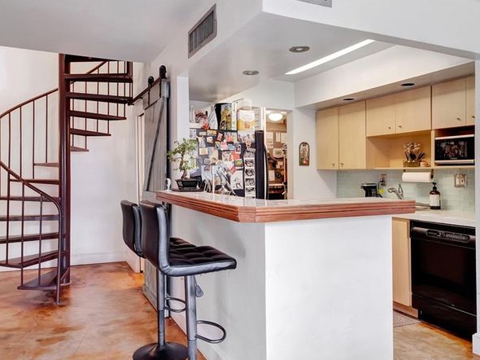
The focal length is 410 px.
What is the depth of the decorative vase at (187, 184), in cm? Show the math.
Opposite edges: (176, 184), (203, 183)
True size: about 21.1 cm
Apparent size = sqrt((203 - 176)^2 + (184 - 183)^2) = 27 px
Distance from the camera = focal length * true size / apparent size = 410 * 21.1 / 27 = 320.4 cm
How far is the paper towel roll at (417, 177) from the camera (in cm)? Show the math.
Opposite edges: (401, 176), (432, 176)
True size: about 30.7 cm
Apparent size = 432 - 401 = 31 px
Distance from the camera = focal length * true size / apparent size = 410 * 30.7 / 31 = 406.0 cm
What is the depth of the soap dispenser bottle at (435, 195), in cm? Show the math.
Opposite edges: (434, 181), (435, 209)
True size: about 26.9 cm
Apparent size = sqrt((435 - 434)^2 + (209 - 181)^2) = 28 px
Distance from the camera = focal length * true size / apparent size = 410 * 26.9 / 28 = 393.9 cm
